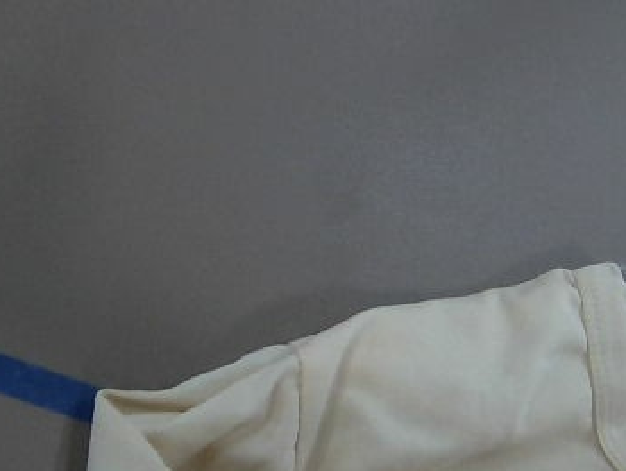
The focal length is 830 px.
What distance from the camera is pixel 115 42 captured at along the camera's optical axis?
0.261 metres

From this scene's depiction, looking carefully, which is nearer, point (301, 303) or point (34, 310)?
point (34, 310)

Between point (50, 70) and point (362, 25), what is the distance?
0.375 feet

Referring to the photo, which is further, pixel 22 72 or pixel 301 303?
pixel 301 303

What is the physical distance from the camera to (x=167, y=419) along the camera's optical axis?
0.232m

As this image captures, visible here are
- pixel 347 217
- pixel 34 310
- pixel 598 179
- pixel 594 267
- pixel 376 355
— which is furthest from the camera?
pixel 598 179

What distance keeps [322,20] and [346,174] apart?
0.057 metres

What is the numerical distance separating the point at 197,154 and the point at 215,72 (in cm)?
3.0

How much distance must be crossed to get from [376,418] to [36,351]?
0.102 m

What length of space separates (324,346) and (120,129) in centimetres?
9.2

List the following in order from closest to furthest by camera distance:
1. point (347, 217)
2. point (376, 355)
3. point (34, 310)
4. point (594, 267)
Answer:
point (34, 310) < point (376, 355) < point (347, 217) < point (594, 267)

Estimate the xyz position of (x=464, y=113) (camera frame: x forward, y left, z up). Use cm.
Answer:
(31.3, -5.6, 4.5)

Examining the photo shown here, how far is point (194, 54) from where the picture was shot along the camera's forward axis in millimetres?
272

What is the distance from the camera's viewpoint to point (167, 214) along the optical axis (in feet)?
0.840

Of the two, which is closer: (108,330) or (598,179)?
(108,330)

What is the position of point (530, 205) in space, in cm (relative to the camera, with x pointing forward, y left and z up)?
(31.6, -8.1, 1.2)

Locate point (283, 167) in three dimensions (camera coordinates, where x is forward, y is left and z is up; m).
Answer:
(0.277, 0.010, 0.023)

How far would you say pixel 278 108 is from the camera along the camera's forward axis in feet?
0.921

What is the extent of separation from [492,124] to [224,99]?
0.107 metres

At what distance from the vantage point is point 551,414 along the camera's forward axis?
287mm

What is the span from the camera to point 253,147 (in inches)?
10.77

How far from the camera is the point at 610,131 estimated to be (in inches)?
13.43

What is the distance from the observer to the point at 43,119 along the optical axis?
0.246 metres
